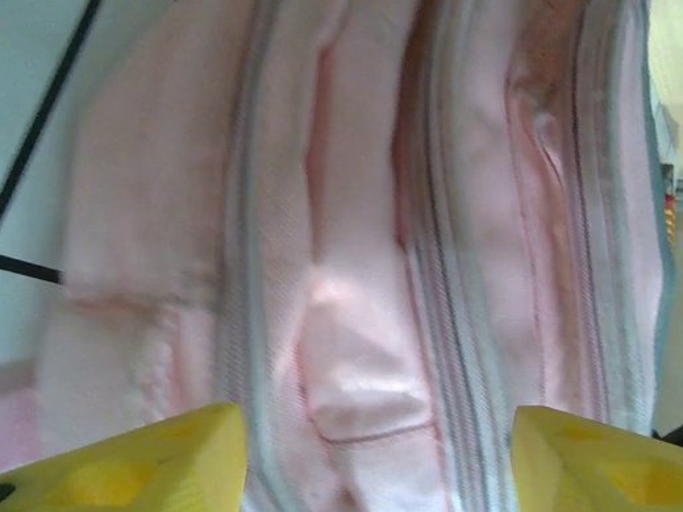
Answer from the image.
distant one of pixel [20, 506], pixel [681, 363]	Pixel [681, 363]
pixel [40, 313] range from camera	6.5 in
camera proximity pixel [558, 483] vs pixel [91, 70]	Pixel [558, 483]
